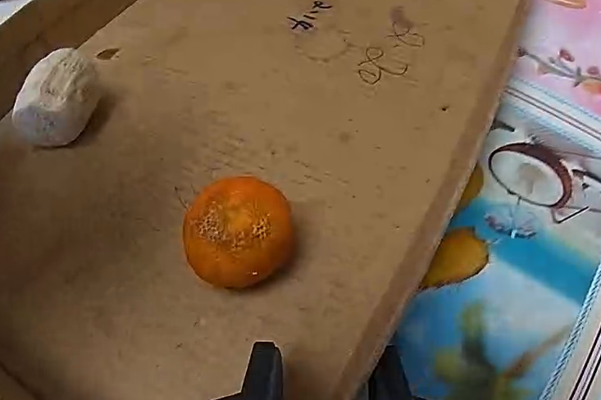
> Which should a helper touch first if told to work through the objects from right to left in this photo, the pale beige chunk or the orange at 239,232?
the orange
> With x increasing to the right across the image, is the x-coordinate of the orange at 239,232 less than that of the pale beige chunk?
no
